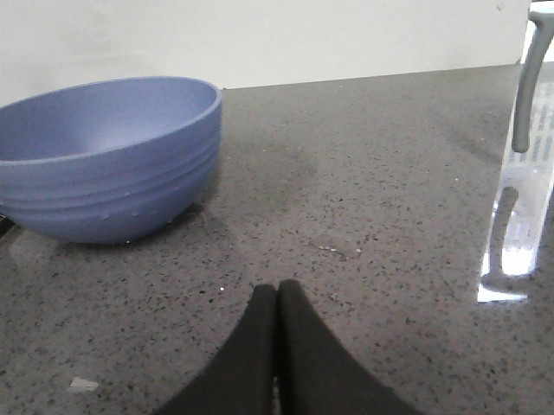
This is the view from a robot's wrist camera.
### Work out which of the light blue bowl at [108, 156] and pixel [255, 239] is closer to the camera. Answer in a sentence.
It's the light blue bowl at [108, 156].

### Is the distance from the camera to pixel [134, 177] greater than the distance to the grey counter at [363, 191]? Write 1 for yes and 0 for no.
0

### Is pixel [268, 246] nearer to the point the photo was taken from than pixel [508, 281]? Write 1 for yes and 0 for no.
0

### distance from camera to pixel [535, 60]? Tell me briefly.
About 260 millimetres.

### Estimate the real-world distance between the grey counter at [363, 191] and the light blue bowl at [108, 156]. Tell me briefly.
Straight line: 167 millimetres.

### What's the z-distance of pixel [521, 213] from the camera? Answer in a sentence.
Its depth is about 252 millimetres.

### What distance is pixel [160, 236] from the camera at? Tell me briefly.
262 millimetres.

